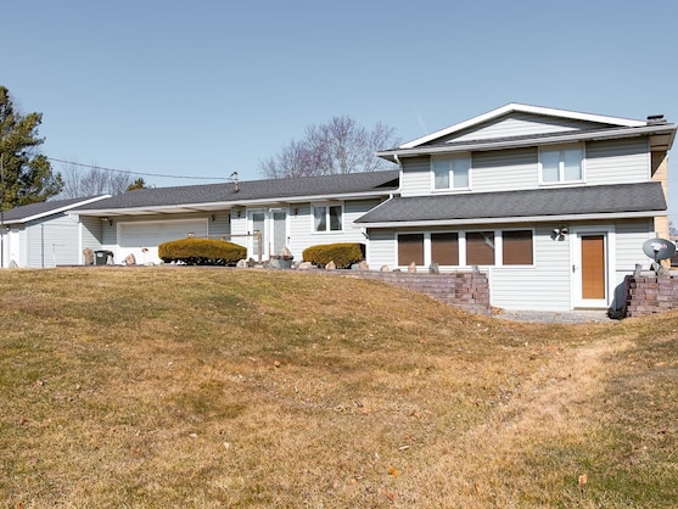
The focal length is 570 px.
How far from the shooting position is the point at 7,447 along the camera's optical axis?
4782 mm

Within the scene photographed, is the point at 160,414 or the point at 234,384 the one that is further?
the point at 234,384

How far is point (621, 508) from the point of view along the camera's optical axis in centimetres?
370

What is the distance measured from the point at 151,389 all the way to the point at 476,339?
7.02 metres

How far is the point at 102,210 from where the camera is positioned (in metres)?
26.6

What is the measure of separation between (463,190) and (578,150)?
3839 mm

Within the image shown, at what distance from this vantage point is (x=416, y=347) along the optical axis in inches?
400

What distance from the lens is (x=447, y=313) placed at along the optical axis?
1452cm

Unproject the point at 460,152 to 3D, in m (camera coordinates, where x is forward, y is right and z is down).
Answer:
(20.02, 4.22, -3.53)

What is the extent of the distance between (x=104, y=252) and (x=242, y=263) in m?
7.69

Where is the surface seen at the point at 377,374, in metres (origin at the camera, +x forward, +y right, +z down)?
(8.13, 0.55, 1.70)

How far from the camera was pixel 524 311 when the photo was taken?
17440 millimetres

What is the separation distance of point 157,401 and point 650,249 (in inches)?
542

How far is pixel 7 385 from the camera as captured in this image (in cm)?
592

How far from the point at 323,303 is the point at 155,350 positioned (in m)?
5.44

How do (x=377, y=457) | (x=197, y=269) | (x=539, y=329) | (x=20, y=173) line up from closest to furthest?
1. (x=377, y=457)
2. (x=539, y=329)
3. (x=197, y=269)
4. (x=20, y=173)

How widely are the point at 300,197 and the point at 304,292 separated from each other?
9.59 m

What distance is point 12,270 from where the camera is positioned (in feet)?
45.3

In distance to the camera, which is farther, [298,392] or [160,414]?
[298,392]

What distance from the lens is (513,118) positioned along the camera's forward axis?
19.8m

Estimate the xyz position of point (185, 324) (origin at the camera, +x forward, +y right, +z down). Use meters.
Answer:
(9.39, -2.54, 1.16)

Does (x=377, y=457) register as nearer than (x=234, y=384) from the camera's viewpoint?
Yes

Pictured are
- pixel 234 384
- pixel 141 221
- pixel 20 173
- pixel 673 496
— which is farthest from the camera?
pixel 20 173
